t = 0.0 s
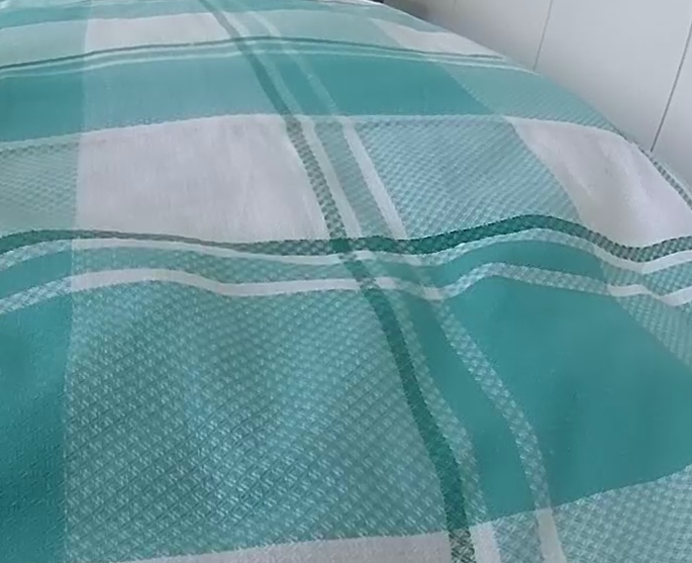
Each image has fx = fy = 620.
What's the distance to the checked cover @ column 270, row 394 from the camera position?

124 mm

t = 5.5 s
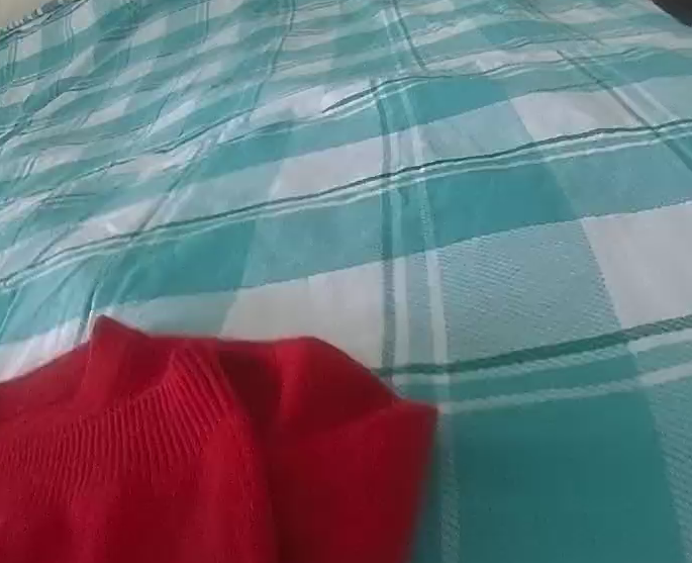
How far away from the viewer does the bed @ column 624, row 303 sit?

235 mm

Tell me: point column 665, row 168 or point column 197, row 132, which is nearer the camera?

point column 665, row 168

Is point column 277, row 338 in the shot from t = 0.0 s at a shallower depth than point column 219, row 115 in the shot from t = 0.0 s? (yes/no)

yes

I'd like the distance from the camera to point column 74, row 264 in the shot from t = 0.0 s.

149 mm

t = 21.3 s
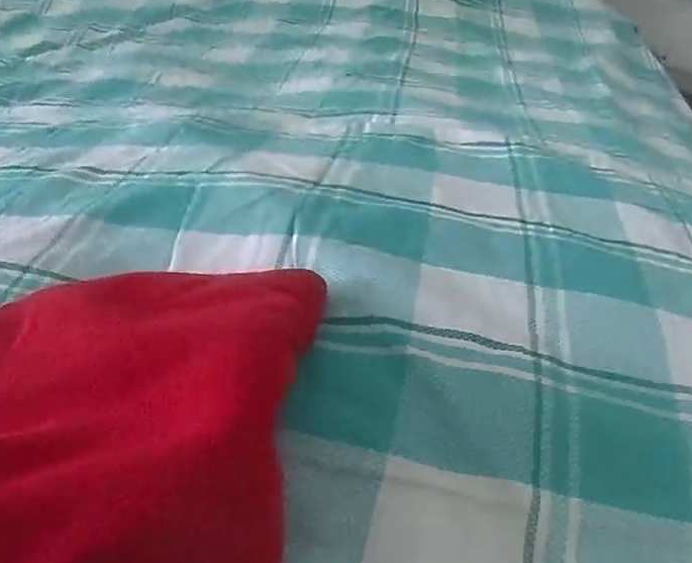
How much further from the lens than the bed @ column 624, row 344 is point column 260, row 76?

519 mm

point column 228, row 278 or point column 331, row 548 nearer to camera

point column 331, row 548

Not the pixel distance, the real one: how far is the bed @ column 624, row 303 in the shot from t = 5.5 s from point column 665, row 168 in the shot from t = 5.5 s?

114 mm

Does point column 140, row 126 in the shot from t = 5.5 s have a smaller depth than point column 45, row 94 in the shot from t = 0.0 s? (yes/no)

no

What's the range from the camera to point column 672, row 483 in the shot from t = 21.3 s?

295 mm

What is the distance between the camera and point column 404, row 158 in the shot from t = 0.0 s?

223 mm

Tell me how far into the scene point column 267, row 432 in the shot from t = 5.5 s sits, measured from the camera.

211 mm

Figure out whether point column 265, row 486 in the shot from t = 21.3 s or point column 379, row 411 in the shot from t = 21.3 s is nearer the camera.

point column 265, row 486 in the shot from t = 21.3 s

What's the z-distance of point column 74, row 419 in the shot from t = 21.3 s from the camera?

258 mm

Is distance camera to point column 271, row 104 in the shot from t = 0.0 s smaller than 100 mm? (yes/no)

no

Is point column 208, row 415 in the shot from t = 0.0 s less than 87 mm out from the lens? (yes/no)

no

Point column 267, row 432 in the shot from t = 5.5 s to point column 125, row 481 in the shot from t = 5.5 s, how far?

63 mm

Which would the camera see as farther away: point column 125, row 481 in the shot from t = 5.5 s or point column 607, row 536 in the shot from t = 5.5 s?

point column 125, row 481 in the shot from t = 5.5 s

